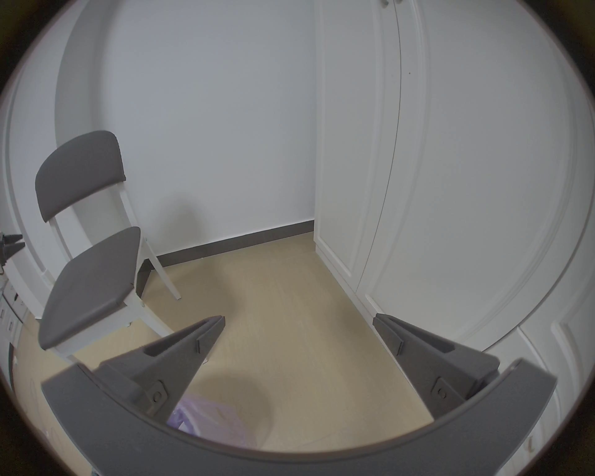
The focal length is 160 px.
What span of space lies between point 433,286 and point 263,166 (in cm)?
85.0

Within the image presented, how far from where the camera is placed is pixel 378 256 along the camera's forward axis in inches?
17.68

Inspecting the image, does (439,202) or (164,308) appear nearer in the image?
(439,202)

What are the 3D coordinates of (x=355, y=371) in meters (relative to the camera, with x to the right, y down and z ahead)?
(0.200, 0.459, 0.435)

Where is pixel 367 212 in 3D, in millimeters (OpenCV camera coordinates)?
(212, -78, 456)

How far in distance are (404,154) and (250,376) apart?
777 millimetres

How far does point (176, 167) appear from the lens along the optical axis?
0.628 m

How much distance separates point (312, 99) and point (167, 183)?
0.853m

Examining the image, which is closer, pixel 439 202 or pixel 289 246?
pixel 439 202

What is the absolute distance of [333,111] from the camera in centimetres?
45.7

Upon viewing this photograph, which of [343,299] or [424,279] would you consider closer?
[424,279]

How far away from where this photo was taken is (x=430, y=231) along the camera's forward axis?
0.911 ft

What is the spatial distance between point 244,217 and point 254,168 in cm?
28.9

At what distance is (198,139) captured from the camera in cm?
60.1

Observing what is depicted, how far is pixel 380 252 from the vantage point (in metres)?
0.441

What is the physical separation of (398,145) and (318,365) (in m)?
0.690

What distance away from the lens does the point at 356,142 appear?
41.6 cm

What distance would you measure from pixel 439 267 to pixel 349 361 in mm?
440

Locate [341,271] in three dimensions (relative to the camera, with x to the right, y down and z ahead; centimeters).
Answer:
(19.6, 14.5, 68.1)

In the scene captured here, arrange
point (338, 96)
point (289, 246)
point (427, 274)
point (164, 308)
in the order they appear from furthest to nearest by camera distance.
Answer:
point (289, 246), point (164, 308), point (338, 96), point (427, 274)

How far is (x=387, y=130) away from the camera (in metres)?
0.305

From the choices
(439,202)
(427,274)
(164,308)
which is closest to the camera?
(439,202)

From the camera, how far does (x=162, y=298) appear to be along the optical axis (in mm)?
657
